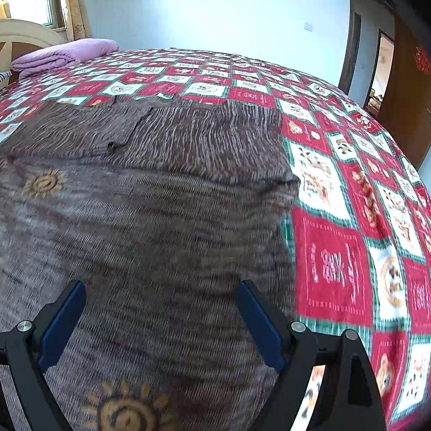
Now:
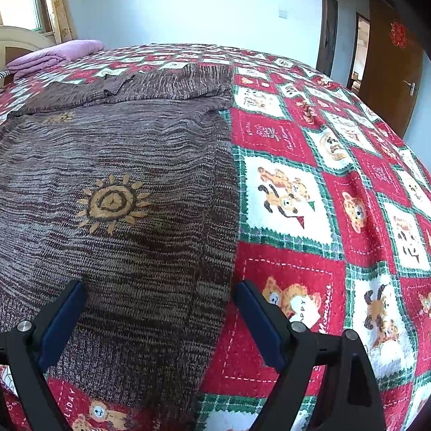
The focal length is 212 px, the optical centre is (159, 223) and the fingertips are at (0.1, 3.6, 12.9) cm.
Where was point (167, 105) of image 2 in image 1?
[207, 199]
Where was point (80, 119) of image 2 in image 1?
[73, 198]
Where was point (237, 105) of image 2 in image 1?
[300, 201]
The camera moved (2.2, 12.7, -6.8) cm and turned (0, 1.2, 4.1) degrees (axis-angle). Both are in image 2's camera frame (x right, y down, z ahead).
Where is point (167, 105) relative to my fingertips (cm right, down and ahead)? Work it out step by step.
Match in image 1: (207, 199)
Lens distortion: too large to triangulate
Depth ≈ 23.7 cm
Right of the camera ≈ 1.0 cm
Down from the camera ≈ -14.9 cm
Offset = (right, down, depth) − fingertips = (1.0, -14.9, 23.7) − (0.1, 3.6, 12.9) = (0.9, -18.5, 10.8) cm
Between the fingers? no
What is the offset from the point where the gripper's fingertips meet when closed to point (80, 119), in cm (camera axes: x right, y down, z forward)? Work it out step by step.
Match in image 1: (73, 198)
Lens distortion: too large to triangulate
Depth ≈ 25.3 cm
Right of the camera ≈ -10.9 cm
Down from the camera ≈ -14.4 cm
Offset = (right, down, depth) − fingertips = (-10.9, -14.4, 25.3) − (0.1, 3.6, 12.9) = (-11.0, -18.0, 12.4) cm
Between the fingers? no
